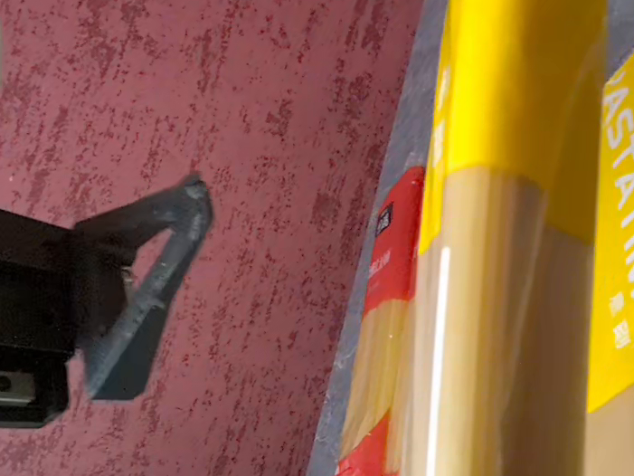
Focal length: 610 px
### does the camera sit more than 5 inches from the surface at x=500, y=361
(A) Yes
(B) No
(B)

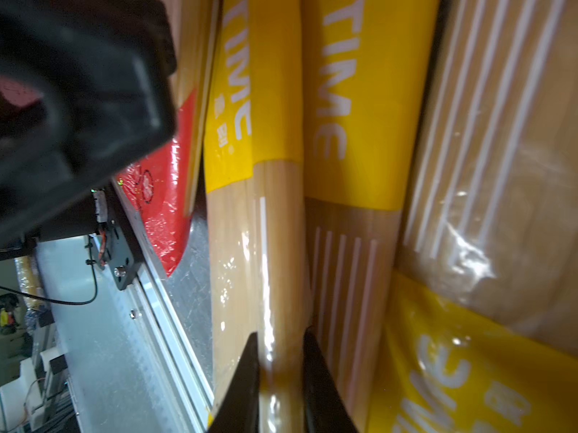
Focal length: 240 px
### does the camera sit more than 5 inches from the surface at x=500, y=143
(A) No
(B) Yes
(A)

